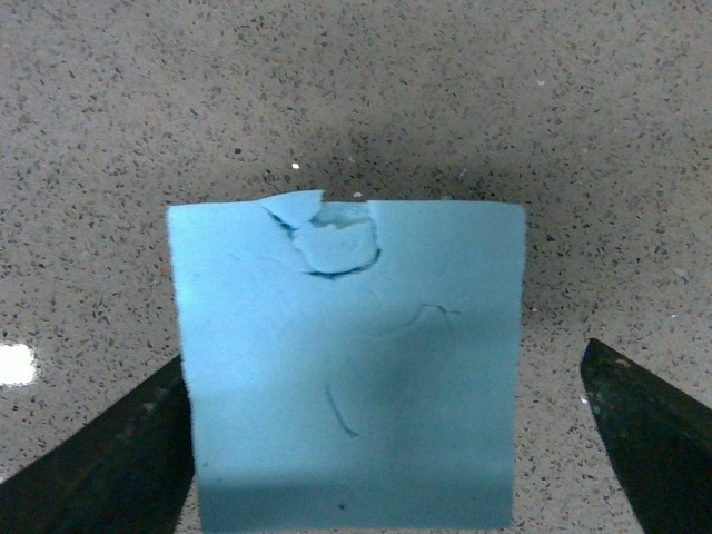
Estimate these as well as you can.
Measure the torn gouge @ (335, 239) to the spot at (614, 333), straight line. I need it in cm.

17.6 cm

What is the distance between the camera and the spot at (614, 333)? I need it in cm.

19.9 cm

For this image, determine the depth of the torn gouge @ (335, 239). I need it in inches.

2.9 in

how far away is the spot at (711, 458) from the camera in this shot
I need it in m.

0.068 m

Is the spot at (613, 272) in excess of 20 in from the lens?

nope

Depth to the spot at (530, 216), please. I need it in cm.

19.6 cm

